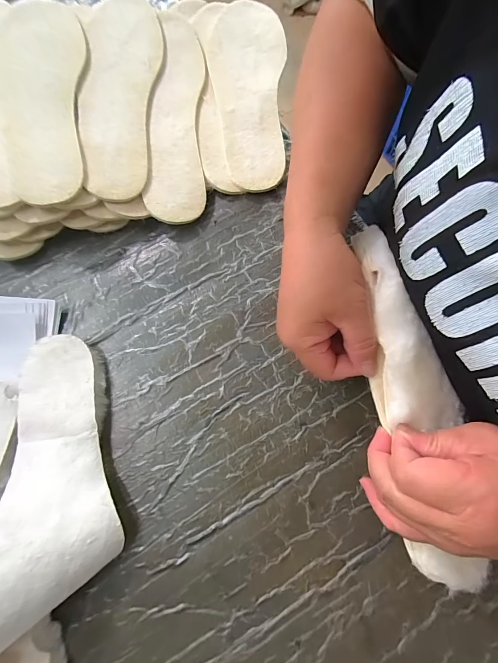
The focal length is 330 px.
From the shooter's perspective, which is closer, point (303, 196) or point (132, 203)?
point (303, 196)

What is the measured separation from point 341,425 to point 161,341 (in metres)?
0.185

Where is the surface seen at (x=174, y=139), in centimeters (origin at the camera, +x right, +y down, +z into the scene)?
(-8.0, -20.5, 34.6)

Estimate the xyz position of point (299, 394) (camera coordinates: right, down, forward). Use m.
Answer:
(0.046, 0.058, 0.306)

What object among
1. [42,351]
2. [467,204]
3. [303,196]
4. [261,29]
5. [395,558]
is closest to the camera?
[467,204]

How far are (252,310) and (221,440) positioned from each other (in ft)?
0.410

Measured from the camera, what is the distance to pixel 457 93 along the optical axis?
185 millimetres

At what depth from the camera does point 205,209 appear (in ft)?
1.126

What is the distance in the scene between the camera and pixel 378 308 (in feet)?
0.770

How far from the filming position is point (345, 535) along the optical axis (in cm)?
27.7

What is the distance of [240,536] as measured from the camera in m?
0.281

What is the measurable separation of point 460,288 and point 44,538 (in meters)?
0.328

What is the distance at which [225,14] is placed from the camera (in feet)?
1.297

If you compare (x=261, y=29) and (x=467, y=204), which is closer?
(x=467, y=204)

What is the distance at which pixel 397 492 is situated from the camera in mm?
206

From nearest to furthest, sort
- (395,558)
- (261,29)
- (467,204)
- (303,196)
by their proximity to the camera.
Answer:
(467,204), (303,196), (395,558), (261,29)

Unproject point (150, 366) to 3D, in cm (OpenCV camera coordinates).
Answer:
(-9.5, 3.4, 31.8)

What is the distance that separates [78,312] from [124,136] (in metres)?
0.188

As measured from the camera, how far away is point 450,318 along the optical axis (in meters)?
0.205

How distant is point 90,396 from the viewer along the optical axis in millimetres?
295

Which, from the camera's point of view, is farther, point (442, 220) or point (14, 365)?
point (14, 365)

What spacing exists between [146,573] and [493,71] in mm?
408

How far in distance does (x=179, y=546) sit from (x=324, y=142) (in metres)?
0.336
